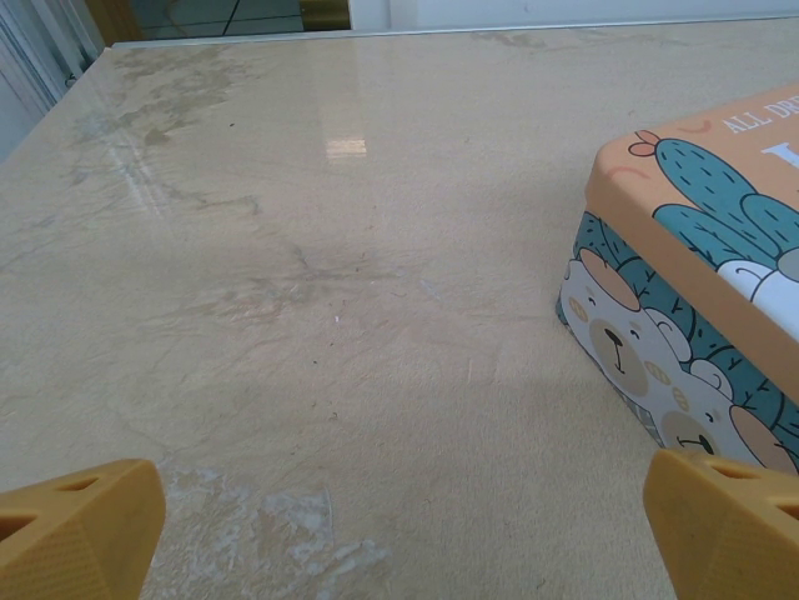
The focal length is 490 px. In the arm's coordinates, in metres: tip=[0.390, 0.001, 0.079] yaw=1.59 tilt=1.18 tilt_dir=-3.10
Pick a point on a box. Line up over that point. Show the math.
Box: pixel (699, 288)
Spot straight below the gripper: (416, 568)
Offset right in the picture ≈ 0.075 m
Offset up in the picture ≈ 0.049 m
Picture right, in the arm's axes = (cos(yaw), sin(yaw)) = (cos(1.59), sin(1.59)) = (-0.019, 1.000)
Picture up, in the arm's axes = (-sin(yaw), cos(yaw)) = (-1.000, -0.019)
Move = offset right × picture right + offset up × picture up = 0.075 × (-0.019, 1.000) + 0.049 × (-1.000, -0.019) = (-0.050, 0.074) m
New position = tip + move = (0.390, 0.001) + (-0.050, 0.074) = (0.340, 0.075) m
Distance to move = √((-0.050)² + 0.074²) = 0.089 m
Already lined up (within 0.02 m)? 0.089 ≥ 0.02, so no
